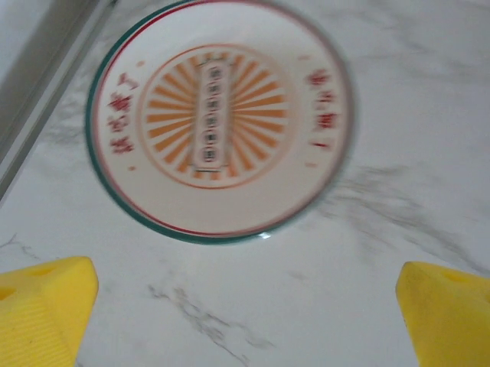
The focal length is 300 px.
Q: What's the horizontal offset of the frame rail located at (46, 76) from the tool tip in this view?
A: left: 7.7in
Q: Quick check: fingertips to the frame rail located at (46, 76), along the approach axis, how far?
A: 8.9in
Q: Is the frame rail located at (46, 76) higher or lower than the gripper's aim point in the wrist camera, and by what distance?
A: up: 0.8in
